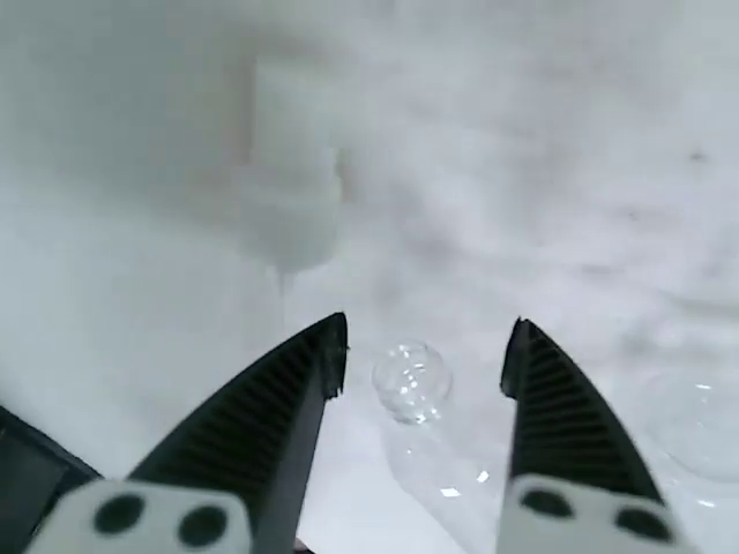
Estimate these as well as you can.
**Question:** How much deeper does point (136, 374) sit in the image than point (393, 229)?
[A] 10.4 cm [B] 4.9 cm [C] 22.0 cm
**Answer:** B

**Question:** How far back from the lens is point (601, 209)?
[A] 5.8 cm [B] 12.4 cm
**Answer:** B

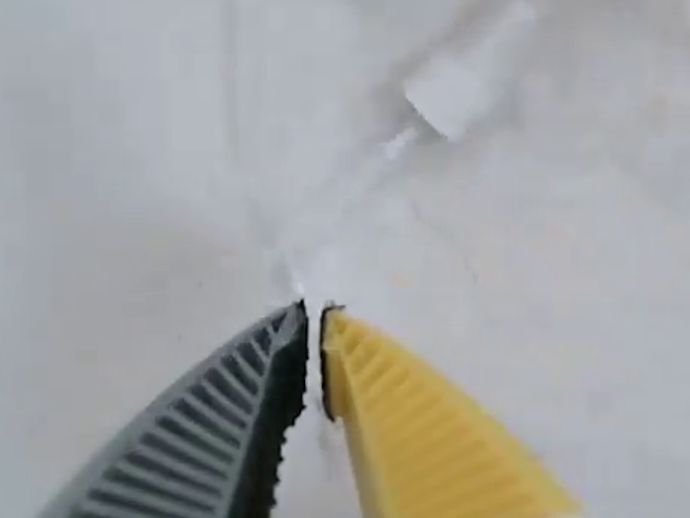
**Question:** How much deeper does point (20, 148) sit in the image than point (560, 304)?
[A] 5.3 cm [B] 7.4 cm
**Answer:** A

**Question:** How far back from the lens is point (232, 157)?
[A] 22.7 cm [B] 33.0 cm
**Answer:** A

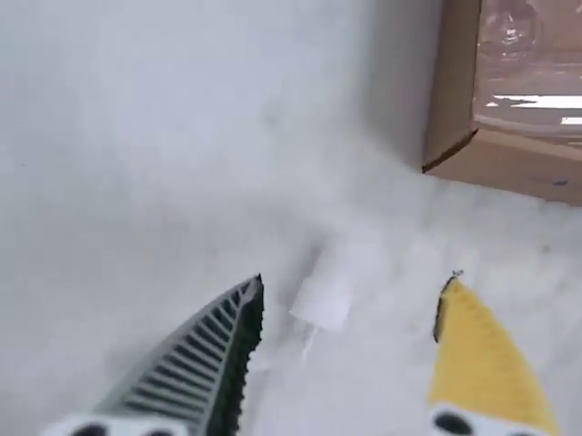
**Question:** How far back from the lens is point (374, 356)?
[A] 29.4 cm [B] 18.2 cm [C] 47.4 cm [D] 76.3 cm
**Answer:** B

